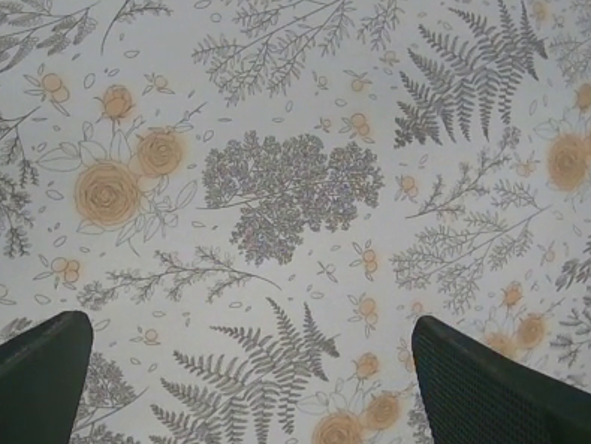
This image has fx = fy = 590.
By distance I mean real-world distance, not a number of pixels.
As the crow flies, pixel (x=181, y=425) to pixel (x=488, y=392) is 312 mm.
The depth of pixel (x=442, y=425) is 127 mm.
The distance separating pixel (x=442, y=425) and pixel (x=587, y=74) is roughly 455 mm.
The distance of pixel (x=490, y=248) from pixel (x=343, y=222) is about 131 mm.
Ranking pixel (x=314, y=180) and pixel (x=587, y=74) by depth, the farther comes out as pixel (x=587, y=74).
